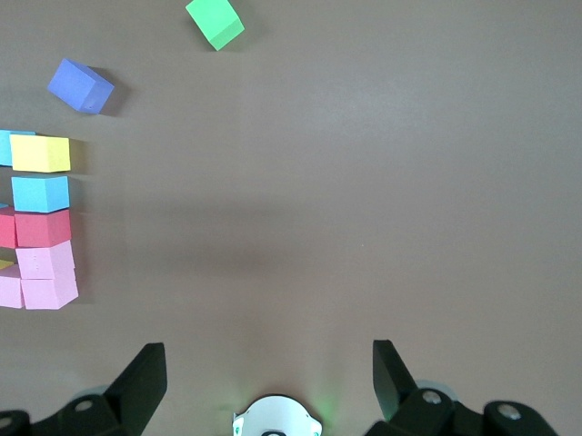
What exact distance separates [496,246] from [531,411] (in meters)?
0.65

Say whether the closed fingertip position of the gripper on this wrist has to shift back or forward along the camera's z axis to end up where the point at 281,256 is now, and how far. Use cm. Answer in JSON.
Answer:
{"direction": "forward", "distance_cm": 51.8}

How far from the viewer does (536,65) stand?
59.6 cm

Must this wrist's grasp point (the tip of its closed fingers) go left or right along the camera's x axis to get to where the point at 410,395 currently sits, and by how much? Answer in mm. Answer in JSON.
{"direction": "right", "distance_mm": 48}

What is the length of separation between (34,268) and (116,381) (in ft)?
2.19

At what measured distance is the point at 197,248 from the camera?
0.68 m

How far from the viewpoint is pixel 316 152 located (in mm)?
639

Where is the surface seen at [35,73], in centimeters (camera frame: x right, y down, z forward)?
(-46.2, -26.3, 62.6)

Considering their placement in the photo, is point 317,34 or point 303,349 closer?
point 317,34

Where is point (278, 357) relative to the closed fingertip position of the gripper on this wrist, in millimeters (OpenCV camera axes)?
(-19, 226, 563)

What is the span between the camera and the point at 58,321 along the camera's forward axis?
72.8 centimetres

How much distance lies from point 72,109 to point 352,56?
513mm

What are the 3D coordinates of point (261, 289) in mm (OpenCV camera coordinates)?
(-63, 138, 697)

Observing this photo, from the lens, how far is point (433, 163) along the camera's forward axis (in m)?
0.64

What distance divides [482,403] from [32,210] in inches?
37.74

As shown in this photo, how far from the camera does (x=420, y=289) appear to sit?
0.69 m

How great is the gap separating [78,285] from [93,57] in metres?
0.44

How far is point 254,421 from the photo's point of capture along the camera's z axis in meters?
0.69

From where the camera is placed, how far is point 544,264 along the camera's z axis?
66.7 centimetres

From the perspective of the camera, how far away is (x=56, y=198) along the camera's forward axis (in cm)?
64.0

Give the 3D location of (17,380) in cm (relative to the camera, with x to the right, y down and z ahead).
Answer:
(-60.1, 35.1, 76.2)

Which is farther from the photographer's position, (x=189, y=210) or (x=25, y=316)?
(x=25, y=316)

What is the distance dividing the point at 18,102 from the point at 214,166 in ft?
1.23

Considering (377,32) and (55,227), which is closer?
(377,32)

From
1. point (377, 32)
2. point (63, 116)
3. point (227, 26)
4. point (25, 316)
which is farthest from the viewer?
point (25, 316)

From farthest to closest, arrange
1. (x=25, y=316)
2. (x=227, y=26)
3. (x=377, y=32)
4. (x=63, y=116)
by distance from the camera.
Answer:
(x=25, y=316) → (x=63, y=116) → (x=377, y=32) → (x=227, y=26)

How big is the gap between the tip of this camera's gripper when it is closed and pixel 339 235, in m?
0.52
